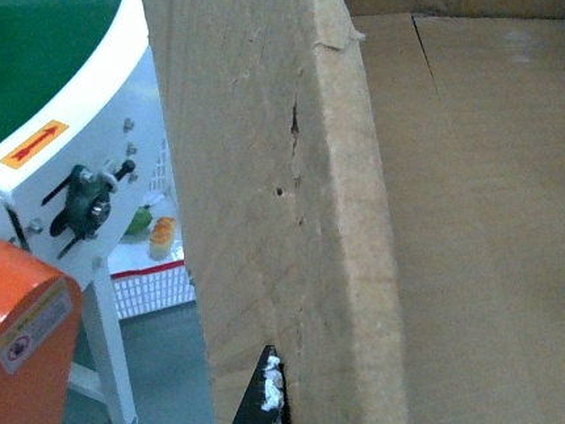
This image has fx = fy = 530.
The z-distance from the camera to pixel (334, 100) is 0.063 m.
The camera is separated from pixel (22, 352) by 0.446 m.
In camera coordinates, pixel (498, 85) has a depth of 0.333 m.
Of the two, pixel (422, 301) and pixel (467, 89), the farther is pixel (467, 89).
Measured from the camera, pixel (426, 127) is 0.308 m away.
